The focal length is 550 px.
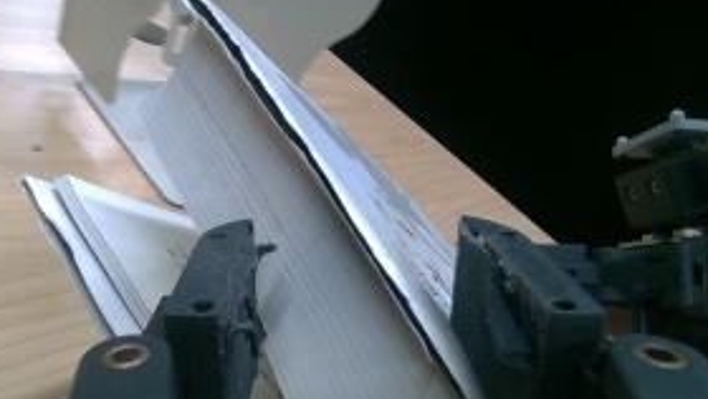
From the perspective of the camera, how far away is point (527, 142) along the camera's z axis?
0.854 m

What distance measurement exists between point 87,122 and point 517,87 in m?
0.693

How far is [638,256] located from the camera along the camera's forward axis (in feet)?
0.731

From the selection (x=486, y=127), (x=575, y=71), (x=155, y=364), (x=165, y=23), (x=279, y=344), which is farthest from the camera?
(x=486, y=127)

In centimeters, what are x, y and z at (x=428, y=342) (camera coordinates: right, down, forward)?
(1.2, 2.3, 8.9)

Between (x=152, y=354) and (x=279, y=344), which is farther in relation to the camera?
(x=279, y=344)

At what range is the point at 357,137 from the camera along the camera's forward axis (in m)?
0.490

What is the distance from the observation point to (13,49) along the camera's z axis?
33.8 cm

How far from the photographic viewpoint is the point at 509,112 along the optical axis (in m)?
0.873

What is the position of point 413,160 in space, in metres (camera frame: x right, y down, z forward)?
(0.053, -0.035, 0.510)

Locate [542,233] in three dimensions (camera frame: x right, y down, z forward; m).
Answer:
(0.173, 0.033, 0.528)

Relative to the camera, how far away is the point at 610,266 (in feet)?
0.725

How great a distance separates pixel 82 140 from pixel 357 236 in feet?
0.835

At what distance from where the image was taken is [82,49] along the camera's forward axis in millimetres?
311

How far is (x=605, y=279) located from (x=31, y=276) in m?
0.230

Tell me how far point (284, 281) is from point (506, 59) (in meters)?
0.827

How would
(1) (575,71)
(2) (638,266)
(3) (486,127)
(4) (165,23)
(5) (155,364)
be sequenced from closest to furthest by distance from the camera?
(5) (155,364) → (2) (638,266) → (4) (165,23) → (1) (575,71) → (3) (486,127)

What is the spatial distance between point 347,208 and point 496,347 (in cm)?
3.7

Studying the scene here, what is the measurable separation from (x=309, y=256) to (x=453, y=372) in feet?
0.141

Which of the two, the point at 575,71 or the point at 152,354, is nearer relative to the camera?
the point at 152,354

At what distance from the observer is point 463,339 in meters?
0.096

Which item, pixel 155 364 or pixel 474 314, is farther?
pixel 474 314

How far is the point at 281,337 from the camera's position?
11.6 cm
